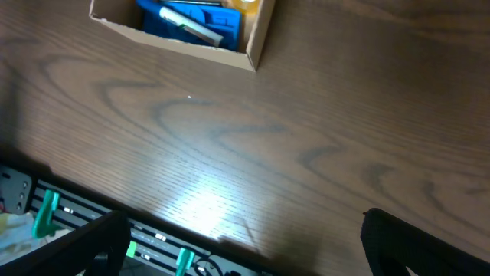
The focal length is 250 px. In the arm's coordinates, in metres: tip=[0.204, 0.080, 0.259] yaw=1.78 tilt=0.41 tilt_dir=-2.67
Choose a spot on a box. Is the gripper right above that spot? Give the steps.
Box: pixel (118, 14)
Where the gripper would land: (263, 154)
Offset right in the image: about -0.188 m
Offset up in the image: about 0.183 m
Image right, in the arm's axes = (cos(yaw), sin(yaw)) = (cos(1.78), sin(1.78)) = (-0.208, 0.978)
Image up, in the arm's axes = (-sin(yaw), cos(yaw)) = (-0.978, -0.208)
Move = offset right * image right + offset up * image up = -0.188 * (-0.208, 0.978) + 0.183 * (-0.978, -0.208) = (-0.140, -0.222) m
Target = tip + move = (0.204, 0.080) + (-0.140, -0.222) = (0.064, -0.142) m
Length of the move = sqrt((-0.140)^2 + (-0.222)^2) = 0.262 m
Lined up (within 0.02 m)? 0.262 >= 0.02, so no
